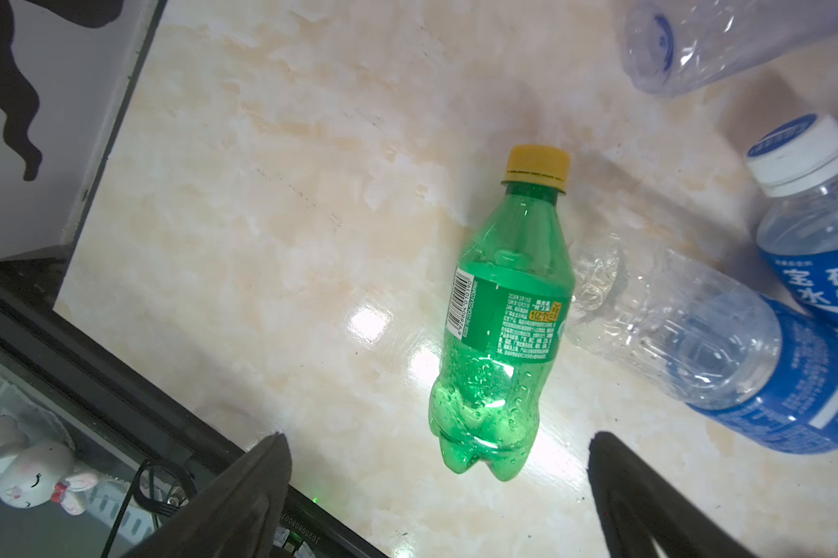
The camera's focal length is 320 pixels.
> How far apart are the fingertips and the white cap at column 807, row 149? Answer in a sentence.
The white cap at column 807, row 149 is located 7.6 inches from the end effector's fingertips.
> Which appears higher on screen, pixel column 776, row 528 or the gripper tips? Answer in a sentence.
In the picture, the gripper tips appear higher than pixel column 776, row 528.
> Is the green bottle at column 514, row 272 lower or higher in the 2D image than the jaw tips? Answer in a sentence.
The green bottle at column 514, row 272 is higher in the 2D image.
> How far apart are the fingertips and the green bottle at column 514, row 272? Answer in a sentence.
The green bottle at column 514, row 272 is located 3.3 inches from the end effector's fingertips.
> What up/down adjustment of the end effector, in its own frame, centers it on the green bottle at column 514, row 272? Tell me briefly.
The gripper should go 0.8 inches up.
